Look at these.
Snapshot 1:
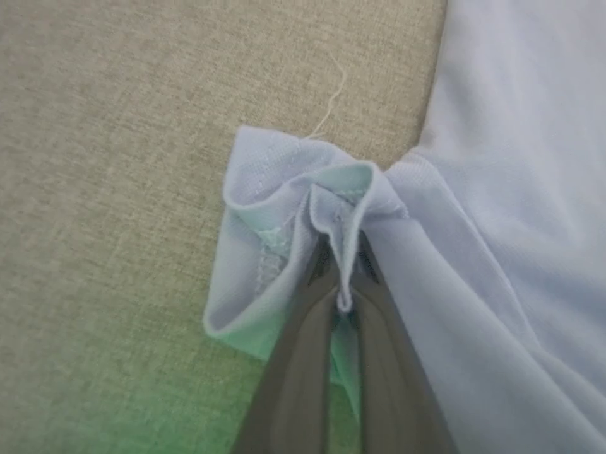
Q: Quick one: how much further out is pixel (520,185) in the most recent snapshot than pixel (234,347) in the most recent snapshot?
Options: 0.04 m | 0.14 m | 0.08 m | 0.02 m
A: 0.02 m
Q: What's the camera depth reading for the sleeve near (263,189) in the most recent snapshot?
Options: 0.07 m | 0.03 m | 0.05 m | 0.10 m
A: 0.10 m
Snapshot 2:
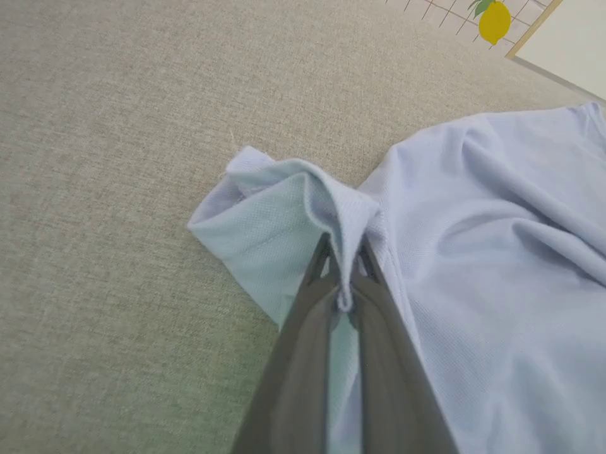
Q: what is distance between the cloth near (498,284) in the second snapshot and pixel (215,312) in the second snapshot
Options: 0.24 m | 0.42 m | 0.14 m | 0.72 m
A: 0.14 m
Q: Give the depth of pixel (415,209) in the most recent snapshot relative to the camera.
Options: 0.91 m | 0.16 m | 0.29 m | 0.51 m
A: 0.16 m
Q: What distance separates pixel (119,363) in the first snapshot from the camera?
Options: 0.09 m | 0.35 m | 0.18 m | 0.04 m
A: 0.09 m
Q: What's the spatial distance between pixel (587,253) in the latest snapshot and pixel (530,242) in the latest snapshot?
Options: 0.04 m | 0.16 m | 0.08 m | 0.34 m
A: 0.04 m
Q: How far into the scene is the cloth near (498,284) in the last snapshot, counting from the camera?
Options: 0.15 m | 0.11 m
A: 0.15 m
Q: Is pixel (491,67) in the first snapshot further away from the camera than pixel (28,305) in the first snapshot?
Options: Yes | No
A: Yes
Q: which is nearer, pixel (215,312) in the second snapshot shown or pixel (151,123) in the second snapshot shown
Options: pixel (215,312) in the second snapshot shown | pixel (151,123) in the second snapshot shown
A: pixel (215,312) in the second snapshot shown
